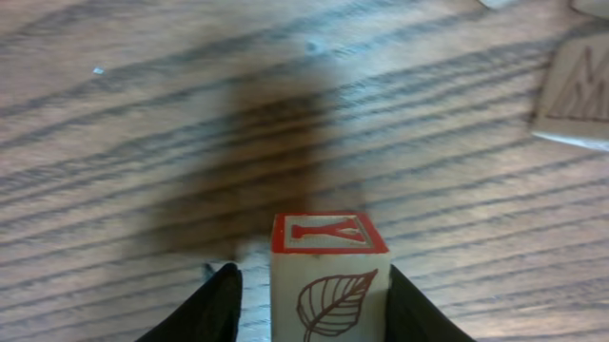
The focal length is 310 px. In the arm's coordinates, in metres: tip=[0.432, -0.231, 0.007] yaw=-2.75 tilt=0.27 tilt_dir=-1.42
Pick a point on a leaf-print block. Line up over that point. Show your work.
Leaf-print block: at (330, 259)
Where the gripper would land: (302, 280)
Error right in the picture ≈ 0.006 m
Error up in the picture ≈ 0.017 m
Picture right, in the arm's axes = (cos(yaw), sin(yaw)) = (cos(-2.75), sin(-2.75)) = (-0.924, -0.382)
Picture up, in the arm's axes = (-sin(yaw), cos(yaw)) = (0.382, -0.924)
Move = error right × picture right + error up × picture up = 0.006 × (-0.924, -0.382) + 0.017 × (0.382, -0.924) = (0.001, -0.018) m
Goal = tip + move = (0.432, -0.231) + (0.001, -0.018) = (0.433, -0.249) m
Length of the move = √(0.001² + (-0.018)²) = 0.018 m
Lined up before the move (within 0.02 m)? 0.018 < 0.02, so yes
